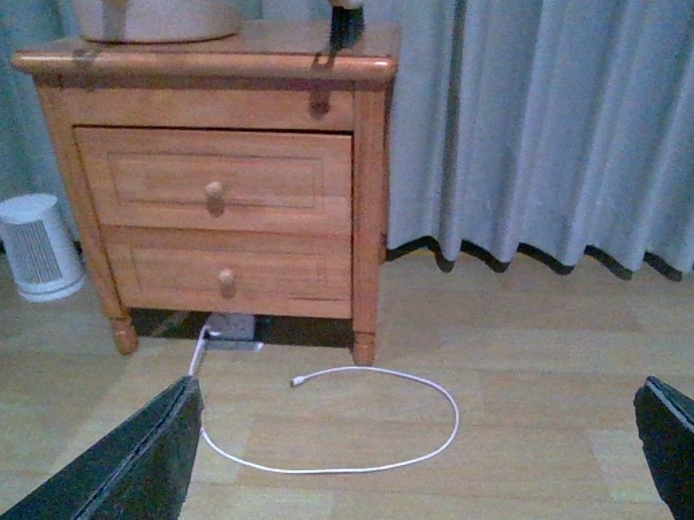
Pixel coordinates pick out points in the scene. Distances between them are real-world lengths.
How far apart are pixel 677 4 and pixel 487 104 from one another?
0.330 meters

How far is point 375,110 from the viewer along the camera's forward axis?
0.678 m

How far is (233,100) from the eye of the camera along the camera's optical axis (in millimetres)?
688

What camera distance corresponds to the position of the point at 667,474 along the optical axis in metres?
0.087

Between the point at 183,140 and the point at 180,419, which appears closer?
the point at 180,419

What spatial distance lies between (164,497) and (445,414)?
2.579 ft

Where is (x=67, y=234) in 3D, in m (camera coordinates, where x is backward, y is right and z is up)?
(-1.108, -0.565, 0.051)

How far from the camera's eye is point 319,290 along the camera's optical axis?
0.821 metres

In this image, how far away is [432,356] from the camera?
3.114 feet

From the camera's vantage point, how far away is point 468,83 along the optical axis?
0.916m

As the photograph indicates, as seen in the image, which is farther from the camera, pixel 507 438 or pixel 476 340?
pixel 476 340

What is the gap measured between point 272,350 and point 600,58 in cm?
75.5

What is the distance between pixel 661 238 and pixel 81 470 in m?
1.157

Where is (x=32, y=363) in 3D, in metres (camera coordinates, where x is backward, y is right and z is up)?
(-0.943, -0.545, -0.181)

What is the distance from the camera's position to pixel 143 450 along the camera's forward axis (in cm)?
8.0

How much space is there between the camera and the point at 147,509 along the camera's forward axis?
8.2cm

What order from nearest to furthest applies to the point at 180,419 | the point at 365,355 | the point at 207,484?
the point at 180,419
the point at 207,484
the point at 365,355

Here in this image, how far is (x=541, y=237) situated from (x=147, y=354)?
78.5 cm

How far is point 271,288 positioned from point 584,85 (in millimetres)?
638

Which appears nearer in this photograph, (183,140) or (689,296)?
(183,140)

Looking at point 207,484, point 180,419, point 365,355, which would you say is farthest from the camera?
point 365,355

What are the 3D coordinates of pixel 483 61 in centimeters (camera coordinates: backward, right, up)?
(-91.8, 23.5, 34.2)

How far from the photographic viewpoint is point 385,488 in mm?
706
